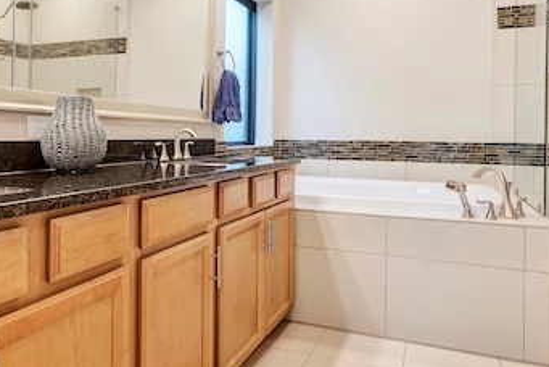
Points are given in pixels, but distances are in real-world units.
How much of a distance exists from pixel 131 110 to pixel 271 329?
1184 millimetres

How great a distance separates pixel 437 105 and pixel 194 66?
183cm

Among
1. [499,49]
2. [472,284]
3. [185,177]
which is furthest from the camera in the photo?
[499,49]

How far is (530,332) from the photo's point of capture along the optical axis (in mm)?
2197

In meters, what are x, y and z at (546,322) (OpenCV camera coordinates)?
(1.20, 0.60, 2.17)

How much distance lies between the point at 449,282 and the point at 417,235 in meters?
0.25

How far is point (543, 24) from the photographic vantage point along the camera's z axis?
2.77 m

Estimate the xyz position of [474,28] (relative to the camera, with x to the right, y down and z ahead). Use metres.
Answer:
(1.38, -1.09, 3.10)

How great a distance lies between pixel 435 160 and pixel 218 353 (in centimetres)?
222

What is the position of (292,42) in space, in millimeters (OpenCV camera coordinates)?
(139, -1140, 3516)

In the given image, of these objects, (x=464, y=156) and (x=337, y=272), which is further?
(x=464, y=156)

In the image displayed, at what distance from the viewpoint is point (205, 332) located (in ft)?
5.09

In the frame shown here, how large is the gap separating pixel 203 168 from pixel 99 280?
28.7 inches

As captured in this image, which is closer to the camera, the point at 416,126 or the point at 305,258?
the point at 305,258

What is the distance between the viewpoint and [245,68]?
3.44 m

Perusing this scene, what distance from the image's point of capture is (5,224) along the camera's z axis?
2.71 ft

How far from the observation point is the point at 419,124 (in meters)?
3.29

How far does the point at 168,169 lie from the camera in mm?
1574

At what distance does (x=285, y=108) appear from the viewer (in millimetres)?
3592

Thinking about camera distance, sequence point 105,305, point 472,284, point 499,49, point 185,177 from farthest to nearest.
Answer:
point 499,49 → point 472,284 → point 185,177 → point 105,305

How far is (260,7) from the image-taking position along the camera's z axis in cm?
340

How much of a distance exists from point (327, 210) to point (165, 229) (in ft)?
4.30

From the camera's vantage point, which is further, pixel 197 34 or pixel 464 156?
pixel 464 156
